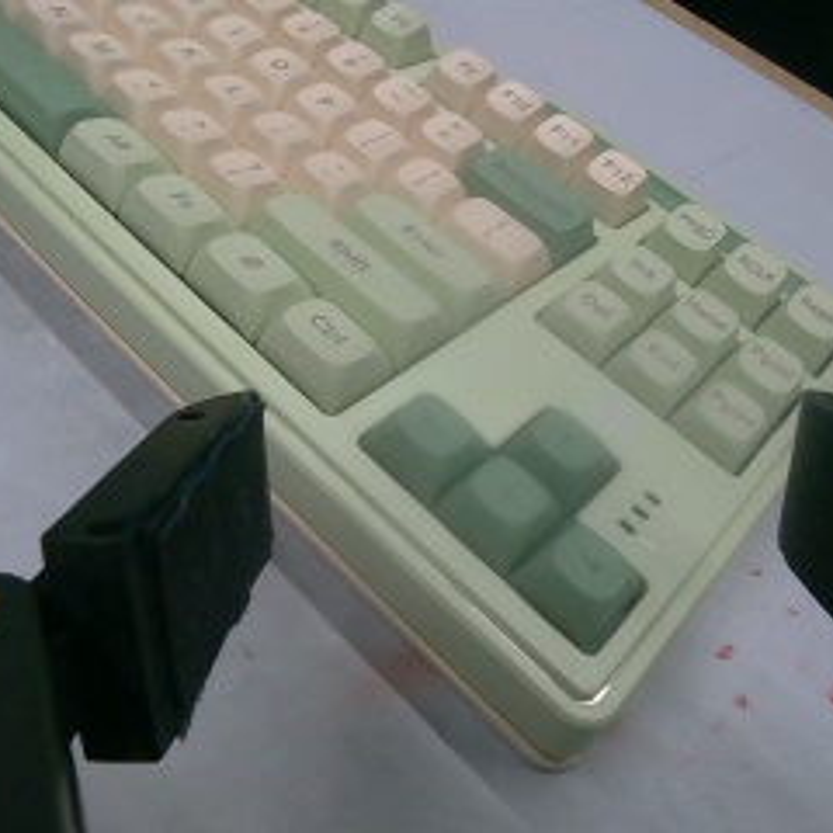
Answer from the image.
the Ctrl key @ x=317, y=345 z distance from camera - 0.147 m.
width (the Ctrl key @ x=317, y=345) - 0.022 m.
measured distance the keyboard @ x=348, y=230 to the Ctrl key @ x=317, y=345 - 0.041 m.
the keyboard z distance from camera - 0.176 m.
